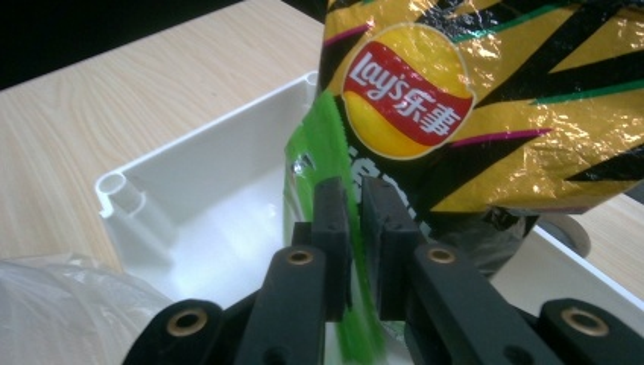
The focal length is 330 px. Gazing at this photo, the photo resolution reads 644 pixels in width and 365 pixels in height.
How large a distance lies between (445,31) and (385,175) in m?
0.06

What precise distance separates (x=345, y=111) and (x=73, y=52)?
778 millimetres

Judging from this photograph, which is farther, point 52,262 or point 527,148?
point 52,262

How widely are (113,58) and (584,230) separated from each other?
57.5 cm

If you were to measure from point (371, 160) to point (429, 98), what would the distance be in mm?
38

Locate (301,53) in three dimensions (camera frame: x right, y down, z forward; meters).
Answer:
(-0.027, -0.173, 0.444)

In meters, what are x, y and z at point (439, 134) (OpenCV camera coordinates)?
(0.048, -0.020, 0.135)

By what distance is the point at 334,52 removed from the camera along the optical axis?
0.16 meters

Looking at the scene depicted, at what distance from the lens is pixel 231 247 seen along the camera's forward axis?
0.27 m

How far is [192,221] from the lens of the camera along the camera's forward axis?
28.4cm

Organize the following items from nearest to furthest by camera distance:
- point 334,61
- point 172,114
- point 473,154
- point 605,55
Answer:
point 605,55 < point 473,154 < point 334,61 < point 172,114

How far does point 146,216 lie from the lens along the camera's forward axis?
0.787 ft

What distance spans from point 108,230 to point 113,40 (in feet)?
2.10

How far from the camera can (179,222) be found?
0.28 metres

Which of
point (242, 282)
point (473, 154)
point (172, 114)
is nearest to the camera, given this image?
point (473, 154)

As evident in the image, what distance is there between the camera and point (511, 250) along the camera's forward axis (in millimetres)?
141

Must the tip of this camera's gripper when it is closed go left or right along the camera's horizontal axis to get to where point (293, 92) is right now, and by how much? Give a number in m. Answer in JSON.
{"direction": "left", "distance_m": 0.032}

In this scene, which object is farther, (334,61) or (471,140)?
(334,61)

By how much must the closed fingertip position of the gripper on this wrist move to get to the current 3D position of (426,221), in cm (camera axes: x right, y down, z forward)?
(3.2, 0.9, 1.8)

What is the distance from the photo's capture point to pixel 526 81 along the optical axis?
0.11 metres

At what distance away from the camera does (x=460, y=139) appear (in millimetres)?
125

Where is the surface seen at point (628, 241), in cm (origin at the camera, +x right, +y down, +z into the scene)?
(25.2, 4.8, 26.9)

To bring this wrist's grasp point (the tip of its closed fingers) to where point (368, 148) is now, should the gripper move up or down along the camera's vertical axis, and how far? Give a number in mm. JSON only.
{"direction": "up", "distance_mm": 23}

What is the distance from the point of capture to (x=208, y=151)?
10.11 inches

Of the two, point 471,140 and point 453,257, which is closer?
point 453,257

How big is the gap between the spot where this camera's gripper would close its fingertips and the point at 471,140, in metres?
0.05

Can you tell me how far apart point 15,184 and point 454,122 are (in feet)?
1.31
